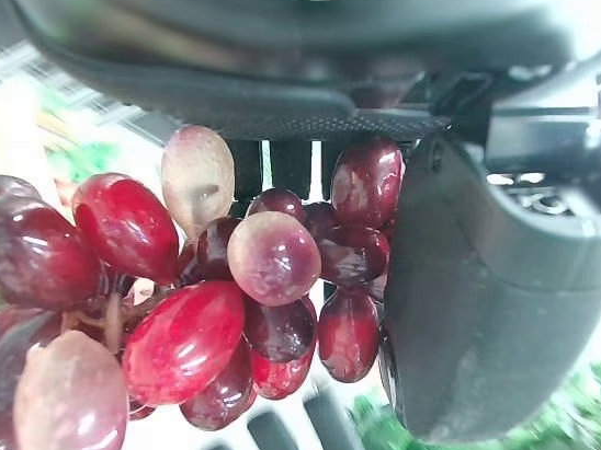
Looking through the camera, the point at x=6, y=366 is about 7.0 cm away.
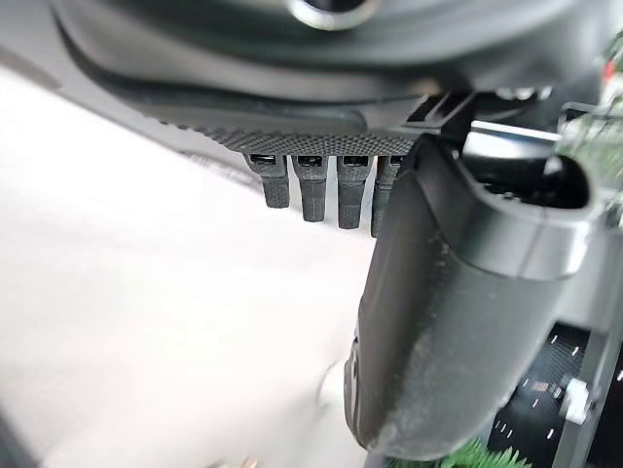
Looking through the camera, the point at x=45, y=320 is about 58.1 cm away.
